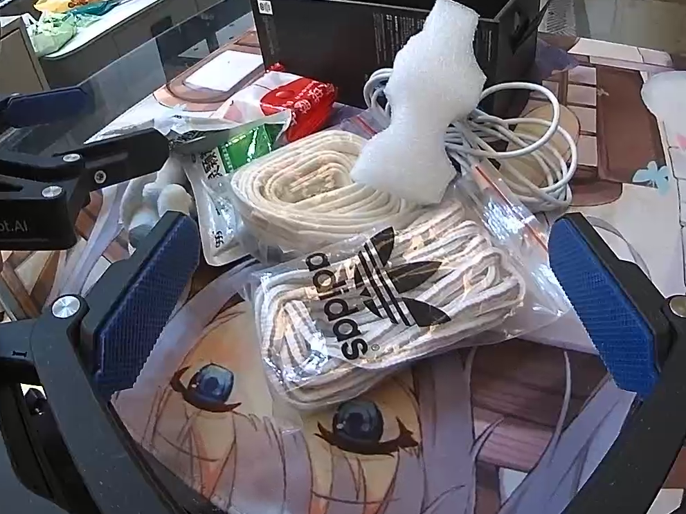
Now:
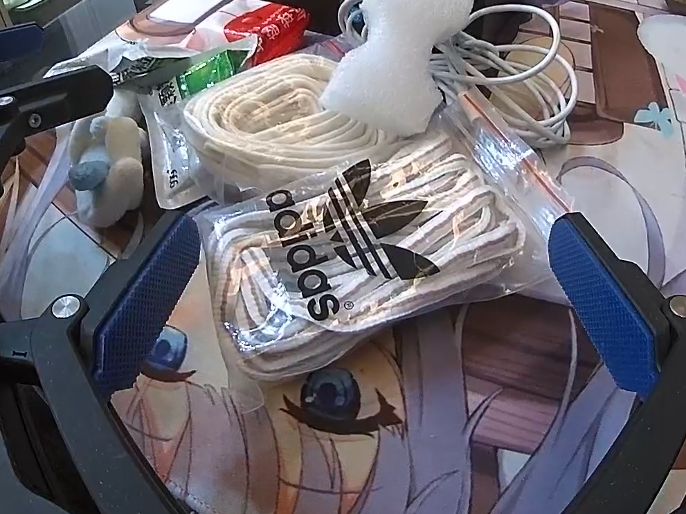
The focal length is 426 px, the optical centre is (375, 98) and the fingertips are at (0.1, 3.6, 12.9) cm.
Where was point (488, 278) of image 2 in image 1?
[493, 325]
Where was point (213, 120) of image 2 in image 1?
[257, 191]
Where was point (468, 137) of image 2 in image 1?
[479, 204]
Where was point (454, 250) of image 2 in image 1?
[464, 302]
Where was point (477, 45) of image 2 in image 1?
[488, 120]
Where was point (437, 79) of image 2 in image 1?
[453, 152]
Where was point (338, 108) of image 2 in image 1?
[366, 181]
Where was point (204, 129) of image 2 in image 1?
[250, 200]
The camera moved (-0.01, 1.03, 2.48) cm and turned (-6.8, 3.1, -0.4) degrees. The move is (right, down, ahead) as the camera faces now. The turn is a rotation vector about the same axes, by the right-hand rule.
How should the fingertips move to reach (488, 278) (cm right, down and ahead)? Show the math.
In image 1: (493, 325)
Lens distortion: too large to triangulate
Depth by eye ≈ 11.6 cm
Right of the camera ≈ 3.4 cm
Down from the camera ≈ 5.4 cm
Offset = (right, down, depth) − fingertips = (3.4, 5.4, 11.6) − (0.1, 3.6, 12.9) = (3.3, 1.8, -1.3) cm
Would closing now pinch that exact spot? maybe
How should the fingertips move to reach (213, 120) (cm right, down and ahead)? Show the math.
In image 1: (257, 191)
Lens distortion: too large to triangulate
Depth by eye ≈ 14.3 cm
Right of the camera ≈ -5.7 cm
Down from the camera ≈ 0.8 cm
Offset = (right, down, depth) − fingertips = (-5.7, 0.8, 14.3) − (0.1, 3.6, 12.9) = (-5.8, -2.8, 1.4) cm
Would closing now pinch that exact spot? no
